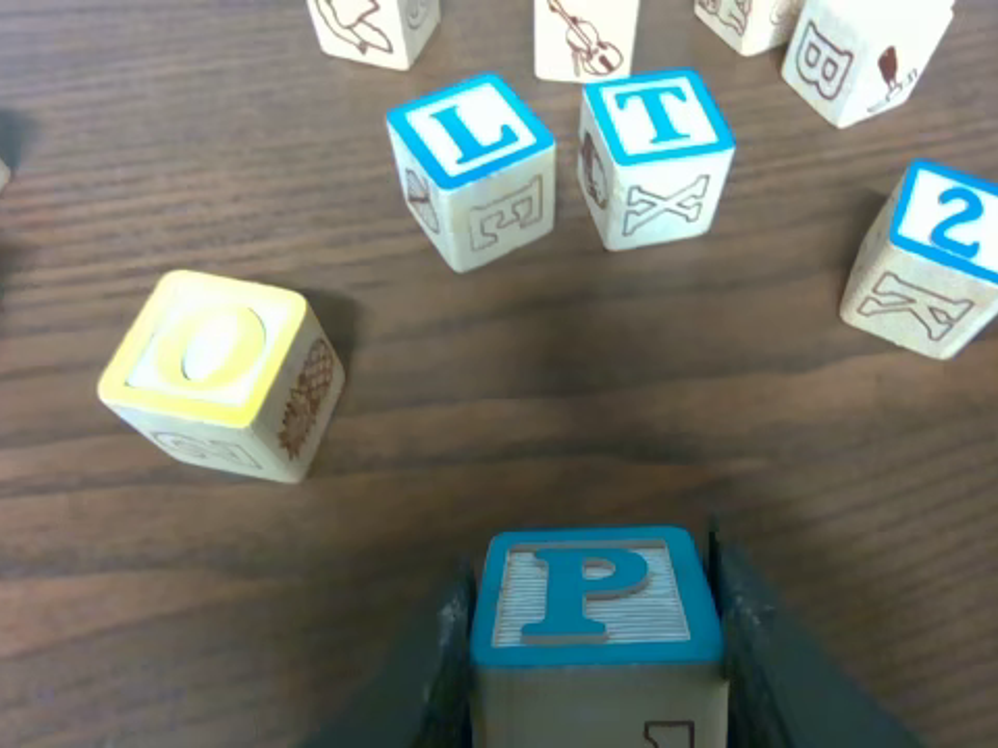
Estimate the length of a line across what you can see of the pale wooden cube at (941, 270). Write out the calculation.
Actual span: about 4.2 cm
Edge pixels: (911, 347), (978, 179)
Span in the image = sqrt((978 - 911)^2 + (347 - 179)^2) = 181 px
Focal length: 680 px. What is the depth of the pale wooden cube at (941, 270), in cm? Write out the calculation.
Distance = focal length * actual span / span in the image = 680 * 4.2 / 181 = 15.8 cm
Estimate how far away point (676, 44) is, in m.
0.225
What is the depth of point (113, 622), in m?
0.129
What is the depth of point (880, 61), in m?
0.188
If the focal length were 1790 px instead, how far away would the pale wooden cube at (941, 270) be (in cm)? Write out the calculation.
Distance = focal length * actual span / span in the image = 1790 * 4.2 / 181 = 41.5 cm
